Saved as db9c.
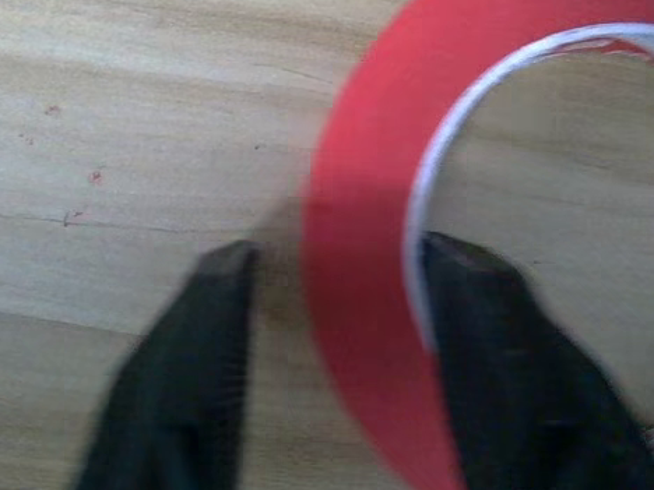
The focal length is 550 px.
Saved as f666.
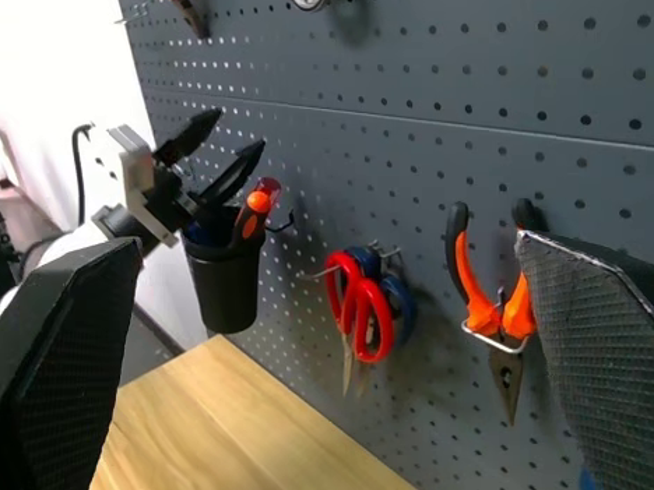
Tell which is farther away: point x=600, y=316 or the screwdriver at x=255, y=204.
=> The screwdriver at x=255, y=204.
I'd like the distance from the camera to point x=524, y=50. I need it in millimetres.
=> Roughly 303 mm.
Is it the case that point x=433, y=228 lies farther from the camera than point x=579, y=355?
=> Yes.
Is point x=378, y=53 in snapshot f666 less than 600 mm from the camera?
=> Yes.
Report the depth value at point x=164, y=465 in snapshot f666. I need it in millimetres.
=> Roughly 654 mm.
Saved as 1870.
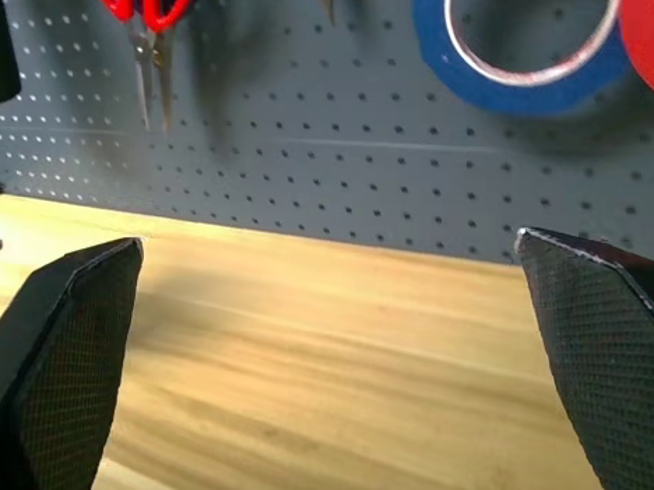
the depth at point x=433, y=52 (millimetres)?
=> Roughly 303 mm.
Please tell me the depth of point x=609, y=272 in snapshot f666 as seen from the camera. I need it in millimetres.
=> Roughly 81 mm.
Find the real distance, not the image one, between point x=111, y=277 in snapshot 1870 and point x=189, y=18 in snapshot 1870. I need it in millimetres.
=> Roughly 372 mm.
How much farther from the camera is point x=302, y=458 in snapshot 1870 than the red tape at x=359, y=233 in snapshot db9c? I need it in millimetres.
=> 229 mm.
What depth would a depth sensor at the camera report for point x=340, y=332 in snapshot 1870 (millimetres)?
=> Roughly 401 mm.
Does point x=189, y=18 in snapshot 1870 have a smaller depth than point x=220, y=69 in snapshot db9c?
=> No.
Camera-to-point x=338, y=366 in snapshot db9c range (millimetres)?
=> Roughly 97 mm.
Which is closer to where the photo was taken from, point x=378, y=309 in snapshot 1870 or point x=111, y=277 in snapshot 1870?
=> Point x=111, y=277 in snapshot 1870.
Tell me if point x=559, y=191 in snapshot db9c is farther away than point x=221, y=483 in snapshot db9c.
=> Yes.
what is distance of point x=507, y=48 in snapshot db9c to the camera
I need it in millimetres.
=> Roughly 100 mm.
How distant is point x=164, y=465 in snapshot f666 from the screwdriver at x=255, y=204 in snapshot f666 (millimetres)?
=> Roughly 371 mm.
